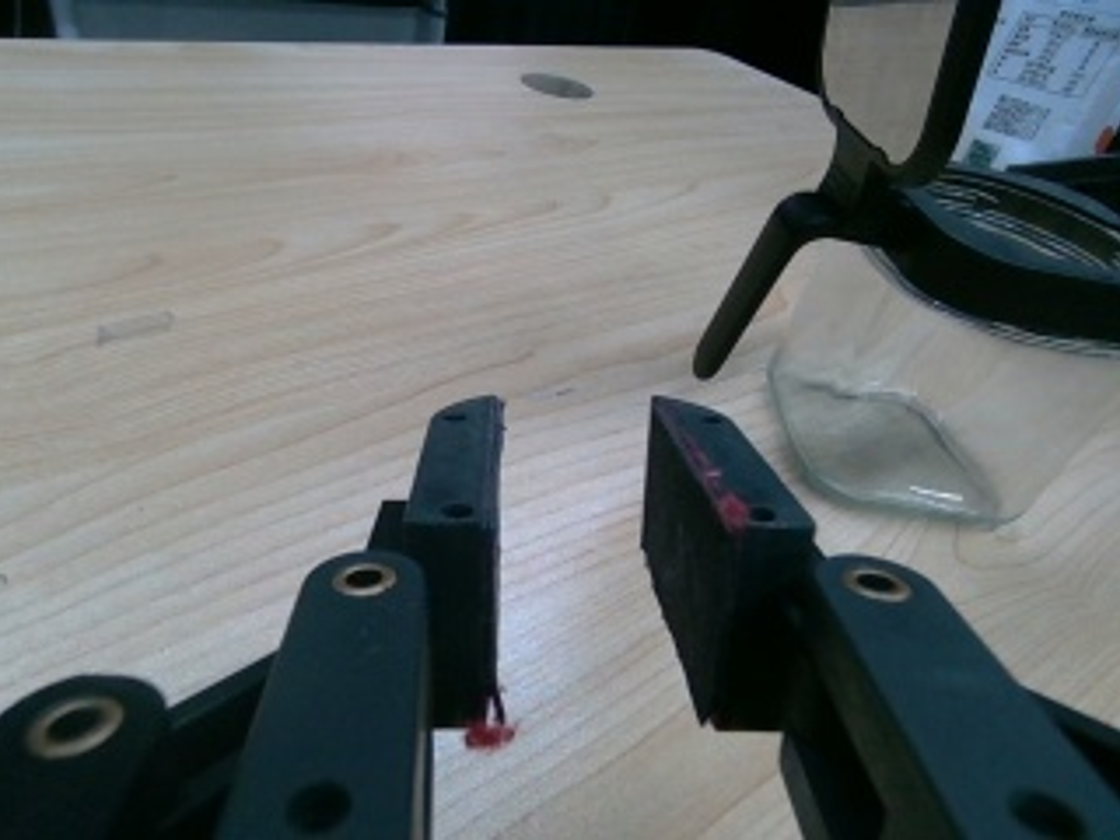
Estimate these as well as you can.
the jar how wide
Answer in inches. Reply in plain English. Something like 4.2 inches.
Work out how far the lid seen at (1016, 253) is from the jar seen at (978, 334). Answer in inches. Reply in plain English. roughly 0.8 inches
